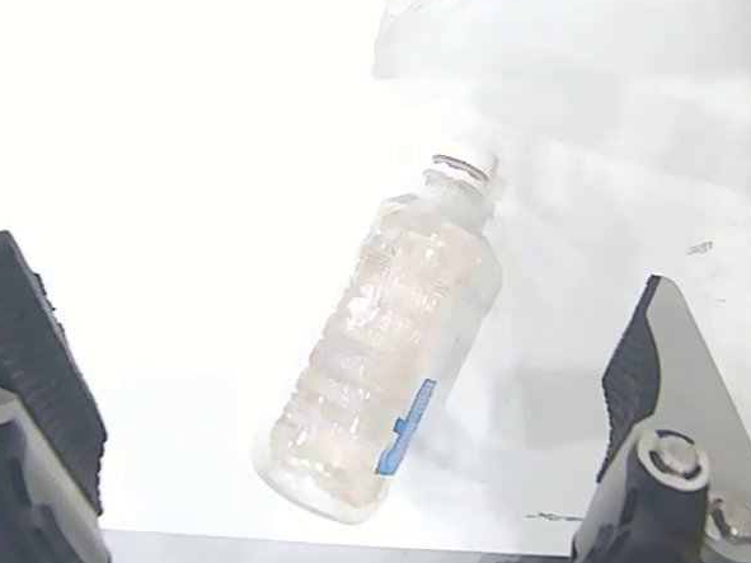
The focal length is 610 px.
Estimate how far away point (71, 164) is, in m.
0.369
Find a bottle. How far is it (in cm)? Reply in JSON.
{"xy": [390, 351], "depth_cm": 26.2}
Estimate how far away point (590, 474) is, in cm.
29.4
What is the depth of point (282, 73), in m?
0.352
